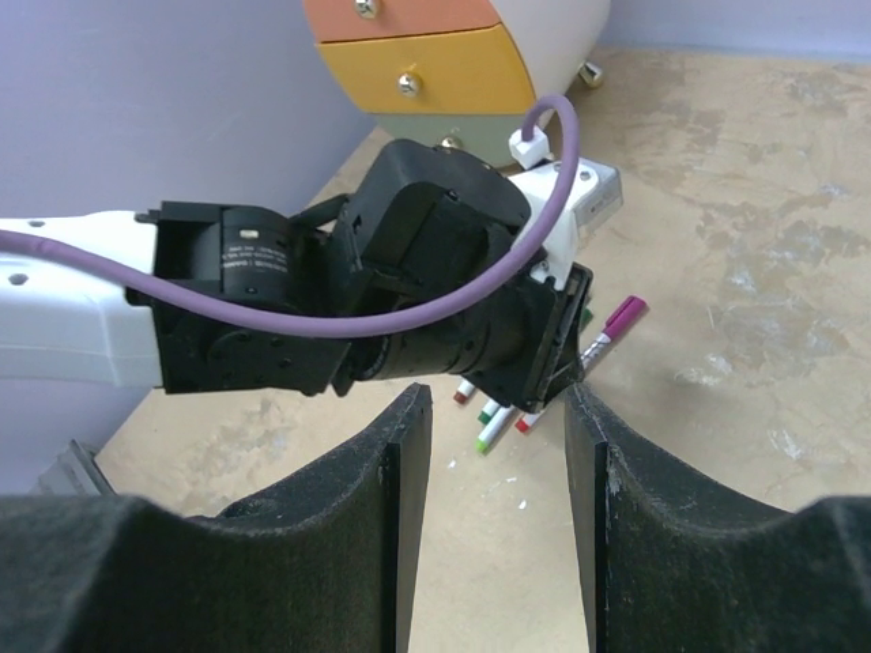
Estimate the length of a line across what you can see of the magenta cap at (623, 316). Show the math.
Real size: about 4.0 cm
Edges: (605, 335), (641, 299)
Size in the image = sqrt((641 - 605)^2 + (335 - 299)^2) = 51 px
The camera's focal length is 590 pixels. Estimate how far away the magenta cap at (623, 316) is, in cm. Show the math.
Distance = focal length * real size / size in the image = 590 * 4.0 / 51 = 46.3 cm
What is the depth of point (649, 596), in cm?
6.3
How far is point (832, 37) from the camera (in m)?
0.529
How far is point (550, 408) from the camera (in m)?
0.455
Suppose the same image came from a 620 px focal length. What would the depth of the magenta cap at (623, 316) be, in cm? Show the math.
Distance = focal length * real size / size in the image = 620 * 4.0 / 51 = 48.6 cm
